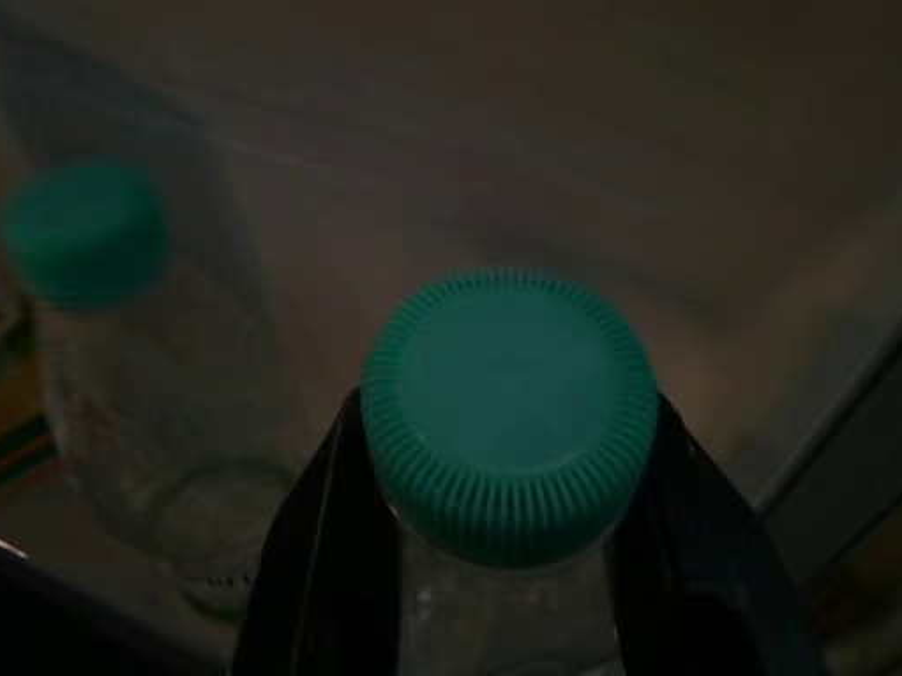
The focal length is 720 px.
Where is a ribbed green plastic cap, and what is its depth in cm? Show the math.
Location: (511, 392)
Endpoints: (509, 269), (509, 567)
Span in the image = 567 - 269 = 298 px
Real span ~ 3.2 cm
Depth = focal length * real span / span in the image = 720 * 3.2 / 298 = 7.7 cm
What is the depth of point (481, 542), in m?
0.067
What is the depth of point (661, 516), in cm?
7.0
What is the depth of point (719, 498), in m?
0.072
